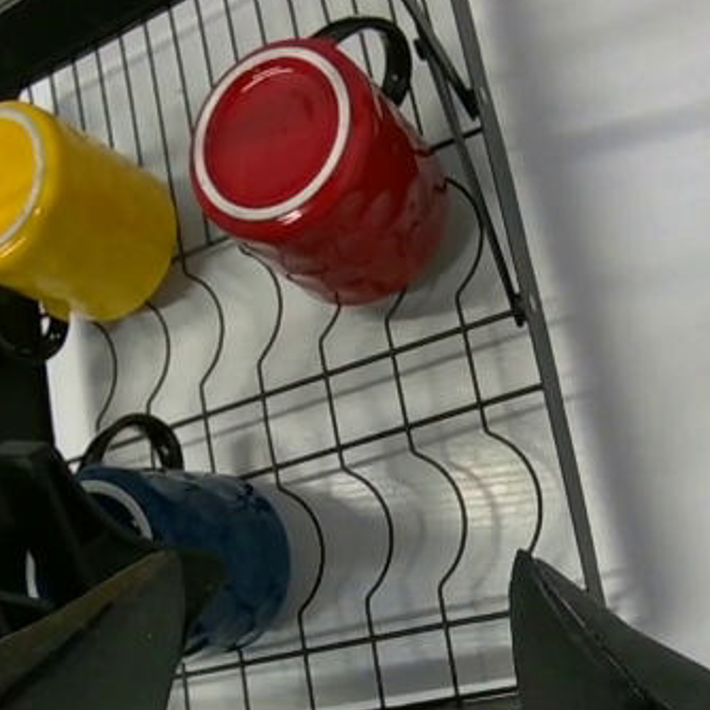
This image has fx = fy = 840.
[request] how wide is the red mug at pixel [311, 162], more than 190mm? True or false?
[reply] false
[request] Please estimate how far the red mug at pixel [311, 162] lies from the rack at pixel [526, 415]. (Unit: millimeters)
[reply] 144mm
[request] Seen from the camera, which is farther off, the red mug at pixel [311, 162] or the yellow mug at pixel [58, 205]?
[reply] the yellow mug
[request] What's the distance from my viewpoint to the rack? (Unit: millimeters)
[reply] 378mm
